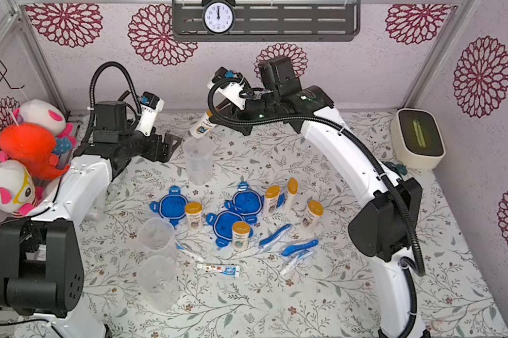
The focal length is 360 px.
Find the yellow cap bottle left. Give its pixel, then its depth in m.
(194, 209), 0.869 m
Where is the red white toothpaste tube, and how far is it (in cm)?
(227, 271), 87.6 cm
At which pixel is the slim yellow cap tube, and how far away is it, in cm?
(292, 182), 91.9 cm
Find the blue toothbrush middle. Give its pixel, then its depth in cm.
(289, 249), 91.6 cm
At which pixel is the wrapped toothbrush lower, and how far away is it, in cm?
(293, 263), 89.0 cm
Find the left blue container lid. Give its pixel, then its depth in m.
(170, 206), 1.007 m
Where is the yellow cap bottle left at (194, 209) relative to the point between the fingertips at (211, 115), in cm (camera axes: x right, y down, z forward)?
-4.4, 22.4, 2.2
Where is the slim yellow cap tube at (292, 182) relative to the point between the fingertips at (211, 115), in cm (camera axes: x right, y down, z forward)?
20.4, 16.4, 7.2
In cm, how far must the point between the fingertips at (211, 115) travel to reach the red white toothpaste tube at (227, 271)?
37.8
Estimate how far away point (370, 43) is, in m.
1.090
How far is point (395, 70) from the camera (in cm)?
116.0
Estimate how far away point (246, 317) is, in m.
0.822
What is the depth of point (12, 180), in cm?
82.5
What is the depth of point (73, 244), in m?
0.482
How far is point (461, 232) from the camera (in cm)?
95.6
